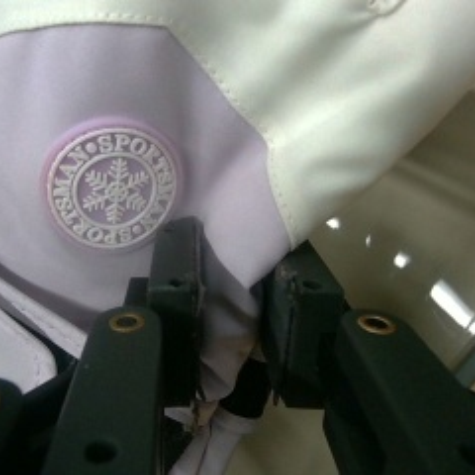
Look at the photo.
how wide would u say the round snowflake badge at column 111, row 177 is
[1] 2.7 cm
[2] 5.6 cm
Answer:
[1] 2.7 cm
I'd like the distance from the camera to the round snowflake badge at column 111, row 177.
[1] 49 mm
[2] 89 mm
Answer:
[2] 89 mm
